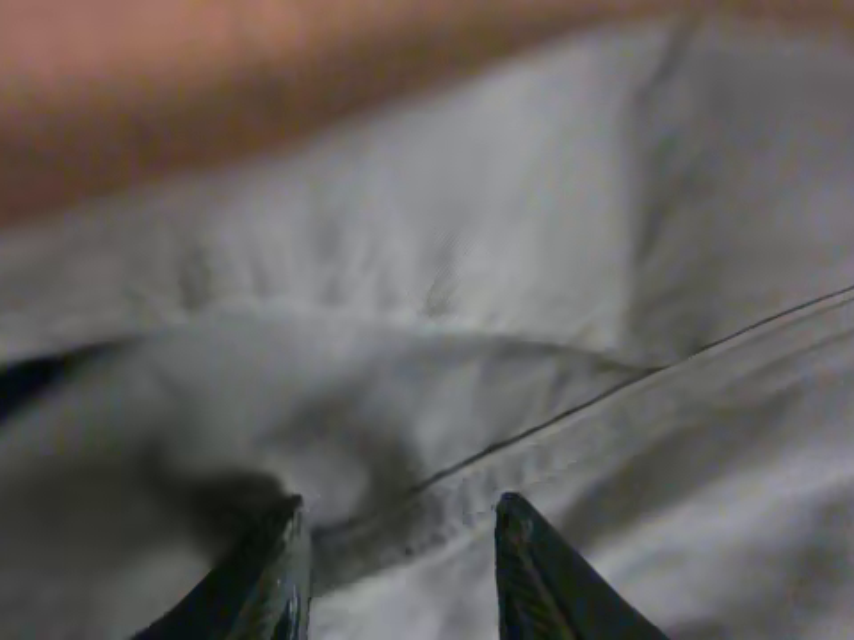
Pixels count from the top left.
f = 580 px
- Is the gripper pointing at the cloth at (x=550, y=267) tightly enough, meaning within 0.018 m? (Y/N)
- N
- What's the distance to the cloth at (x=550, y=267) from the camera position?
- about 0.150 m
